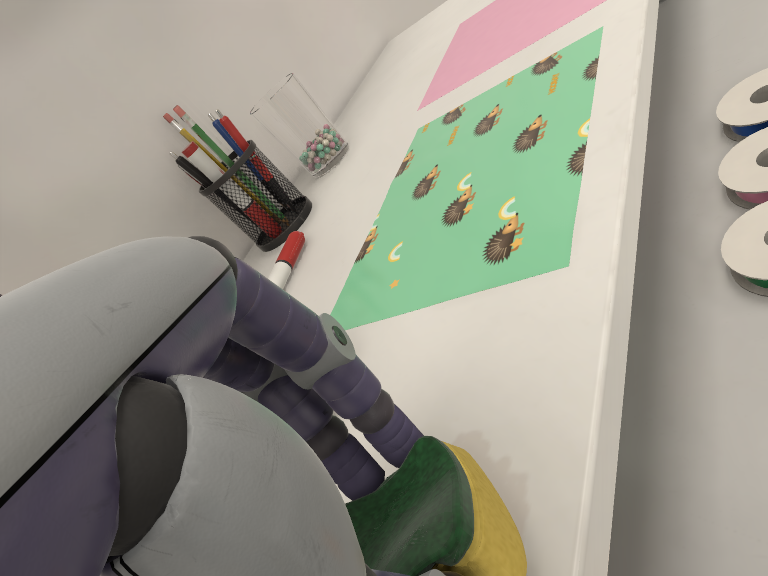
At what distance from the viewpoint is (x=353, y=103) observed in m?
0.873

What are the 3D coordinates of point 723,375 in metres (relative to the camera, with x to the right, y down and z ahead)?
(0.222, 0.057, 0.370)

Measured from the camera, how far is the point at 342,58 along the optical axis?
92.2 centimetres

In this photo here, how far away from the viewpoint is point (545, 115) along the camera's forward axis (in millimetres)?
426

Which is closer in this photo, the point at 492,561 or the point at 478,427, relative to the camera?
the point at 492,561

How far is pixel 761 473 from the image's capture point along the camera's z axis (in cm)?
31.8

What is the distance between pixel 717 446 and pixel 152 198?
57.6cm

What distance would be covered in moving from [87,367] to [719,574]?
343mm

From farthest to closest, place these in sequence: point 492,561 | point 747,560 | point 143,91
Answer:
point 143,91 > point 747,560 > point 492,561

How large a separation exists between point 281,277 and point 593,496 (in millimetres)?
380

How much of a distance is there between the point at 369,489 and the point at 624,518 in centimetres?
23.7

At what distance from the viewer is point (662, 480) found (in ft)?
1.151

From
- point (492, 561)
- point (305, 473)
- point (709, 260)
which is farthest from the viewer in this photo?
point (709, 260)

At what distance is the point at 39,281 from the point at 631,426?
386 mm

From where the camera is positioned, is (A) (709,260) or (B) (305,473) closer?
(B) (305,473)

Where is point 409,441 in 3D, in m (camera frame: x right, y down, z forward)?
(0.008, 0.050, 0.184)

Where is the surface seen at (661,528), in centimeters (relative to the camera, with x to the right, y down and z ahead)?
(16.3, 14.2, 33.3)

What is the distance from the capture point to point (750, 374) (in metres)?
0.359

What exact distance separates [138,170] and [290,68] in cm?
31.2

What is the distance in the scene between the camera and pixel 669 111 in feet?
1.975

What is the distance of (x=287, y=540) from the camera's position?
8.2cm

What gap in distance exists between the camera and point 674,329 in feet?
1.371
